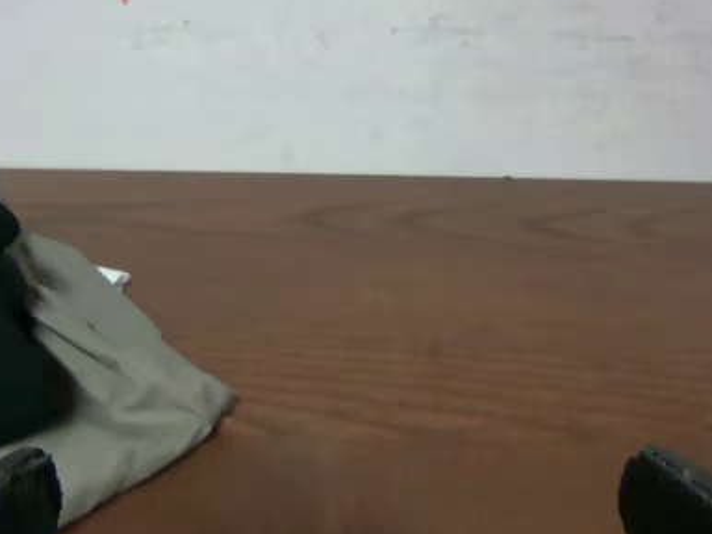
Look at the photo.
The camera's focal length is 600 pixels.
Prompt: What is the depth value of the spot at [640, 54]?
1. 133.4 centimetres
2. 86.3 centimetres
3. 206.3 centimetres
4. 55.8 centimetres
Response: 4.

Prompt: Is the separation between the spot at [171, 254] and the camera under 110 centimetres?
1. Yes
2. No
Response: 1.

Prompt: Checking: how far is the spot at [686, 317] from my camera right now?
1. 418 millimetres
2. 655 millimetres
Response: 1.

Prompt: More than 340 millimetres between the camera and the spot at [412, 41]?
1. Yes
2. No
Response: 1.

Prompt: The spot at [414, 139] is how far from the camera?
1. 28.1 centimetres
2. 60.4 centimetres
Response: 2.

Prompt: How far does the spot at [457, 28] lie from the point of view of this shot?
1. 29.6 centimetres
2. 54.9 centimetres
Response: 2.

